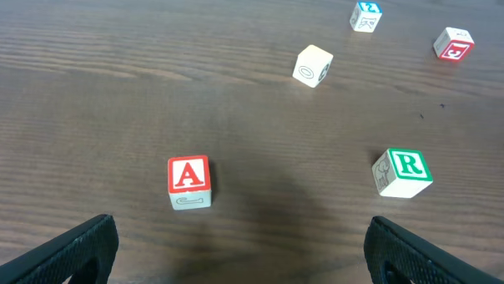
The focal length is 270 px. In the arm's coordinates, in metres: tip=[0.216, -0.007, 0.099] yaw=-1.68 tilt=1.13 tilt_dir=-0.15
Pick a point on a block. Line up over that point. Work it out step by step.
Block: at (400, 171)
Where the gripper would land: below the image
Offset right in the image ≈ 0.135 m
Offset up in the image ≈ 0.078 m
Image right, in the arm's axes = (cos(yaw), sin(yaw)) = (cos(-1.68), sin(-1.68)) = (-0.109, -0.994)
Image up, in the arm's axes = (-sin(yaw), cos(yaw)) = (0.994, -0.109)
Move = offset right × image right + offset up × image up = 0.135 × (-0.109, -0.994) + 0.078 × (0.994, -0.109) = (0.063, -0.143) m
New position = tip + move = (0.216, -0.007) + (0.063, -0.143) = (0.279, -0.150) m
Distance to move = √(0.063² + (-0.143)²) = 0.156 m
Lined up before the move (within 0.02 m)? 0.156 ≥ 0.02, so no
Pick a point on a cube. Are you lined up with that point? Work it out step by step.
Cube: at (314, 61)
Where the gripper would land: below the image
Offset right in the image ≈ 0.087 m
Offset up in the image ≈ 0.211 m
Image right, in the arm's axes = (cos(yaw), sin(yaw)) = (cos(-1.68), sin(-1.68)) = (-0.109, -0.994)
Image up, in the arm's axes = (-sin(yaw), cos(yaw)) = (0.994, -0.109)
Move = offset right × image right + offset up × image up = 0.087 × (-0.109, -0.994) + 0.211 × (0.994, -0.109) = (0.200, -0.109) m
New position = tip + move = (0.216, -0.007) + (0.200, -0.109) = (0.416, -0.116) m
Distance to move = √(0.200² + (-0.109)²) = 0.228 m
Lined up (within 0.02 m)? 0.228 ≥ 0.02, so no
